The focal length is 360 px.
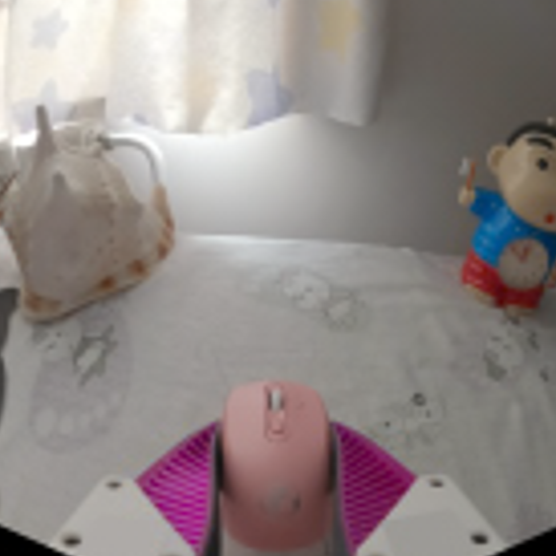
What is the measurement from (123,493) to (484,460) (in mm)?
250

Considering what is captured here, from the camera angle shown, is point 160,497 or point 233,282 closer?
point 160,497

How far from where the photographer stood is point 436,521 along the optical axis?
7.0 centimetres

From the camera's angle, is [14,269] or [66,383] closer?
[66,383]

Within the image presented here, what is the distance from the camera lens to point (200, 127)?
1.548ft

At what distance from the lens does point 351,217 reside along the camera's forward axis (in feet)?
2.276

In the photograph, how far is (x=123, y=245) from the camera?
0.337 metres

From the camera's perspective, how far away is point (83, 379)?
24.7 centimetres

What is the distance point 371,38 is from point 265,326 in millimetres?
429

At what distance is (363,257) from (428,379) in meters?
0.191

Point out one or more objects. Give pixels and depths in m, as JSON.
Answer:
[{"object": "mouse", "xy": [273, 468], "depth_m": 0.111}]

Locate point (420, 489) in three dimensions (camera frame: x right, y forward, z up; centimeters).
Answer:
(4.3, 8.8, -6.4)

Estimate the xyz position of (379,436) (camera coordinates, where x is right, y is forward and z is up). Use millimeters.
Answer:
(73, 232, -114)

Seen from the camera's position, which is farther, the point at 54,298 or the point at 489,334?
the point at 489,334

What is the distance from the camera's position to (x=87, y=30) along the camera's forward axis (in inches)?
18.12

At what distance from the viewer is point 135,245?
13.98 inches

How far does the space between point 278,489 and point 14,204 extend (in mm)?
367

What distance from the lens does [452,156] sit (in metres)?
0.607
